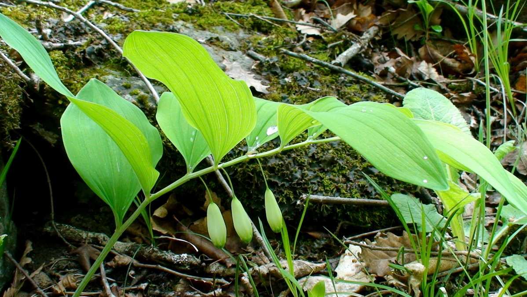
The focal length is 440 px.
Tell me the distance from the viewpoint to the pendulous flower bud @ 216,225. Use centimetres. 23.3 centimetres
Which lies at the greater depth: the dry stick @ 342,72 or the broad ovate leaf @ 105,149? the dry stick
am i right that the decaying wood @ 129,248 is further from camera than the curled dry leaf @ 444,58 no
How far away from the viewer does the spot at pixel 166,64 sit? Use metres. 0.187 metres
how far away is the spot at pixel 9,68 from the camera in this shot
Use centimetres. 32.3 centimetres
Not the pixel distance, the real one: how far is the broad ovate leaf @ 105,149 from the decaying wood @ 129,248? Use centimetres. 10.6 centimetres
